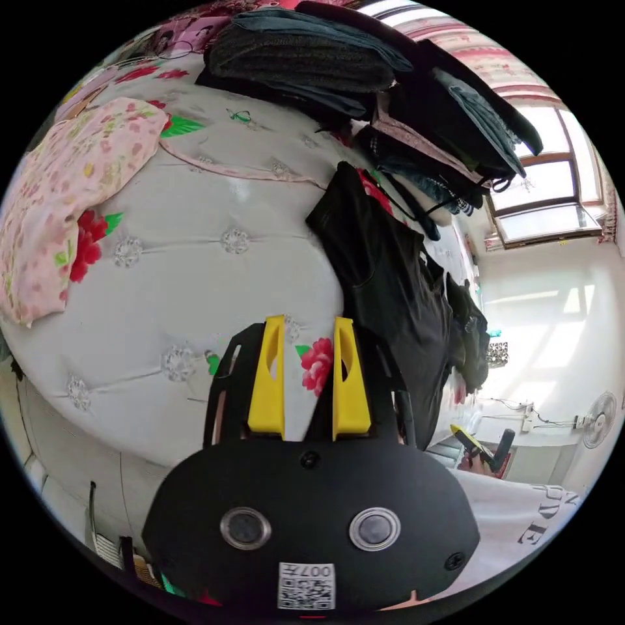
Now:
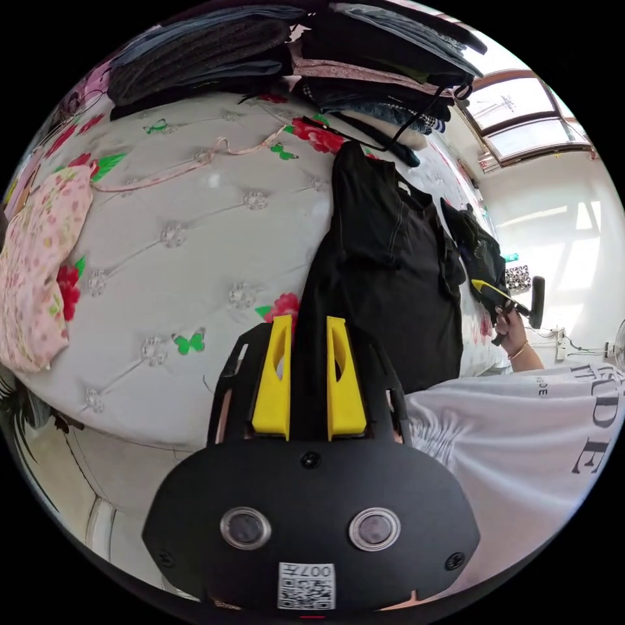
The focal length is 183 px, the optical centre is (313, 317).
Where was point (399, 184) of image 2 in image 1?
[420, 254]
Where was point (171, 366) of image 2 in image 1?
[195, 387]
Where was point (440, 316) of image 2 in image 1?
[429, 380]
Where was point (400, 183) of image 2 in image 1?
[421, 253]
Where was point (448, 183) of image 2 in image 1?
[454, 258]
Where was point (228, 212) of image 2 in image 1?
[293, 241]
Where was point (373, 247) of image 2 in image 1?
[397, 312]
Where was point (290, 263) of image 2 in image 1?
[334, 310]
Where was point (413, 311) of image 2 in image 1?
[411, 372]
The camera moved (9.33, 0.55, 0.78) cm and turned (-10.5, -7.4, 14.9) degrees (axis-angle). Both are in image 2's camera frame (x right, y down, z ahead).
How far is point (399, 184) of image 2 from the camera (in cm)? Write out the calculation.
Same point in image 1: (420, 254)
Lens distortion: too large to triangulate
Depth ≈ 42.7 cm
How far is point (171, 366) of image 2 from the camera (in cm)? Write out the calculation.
Same point in image 1: (195, 387)
Lens distortion: too large to triangulate
Depth ≈ 18.3 cm
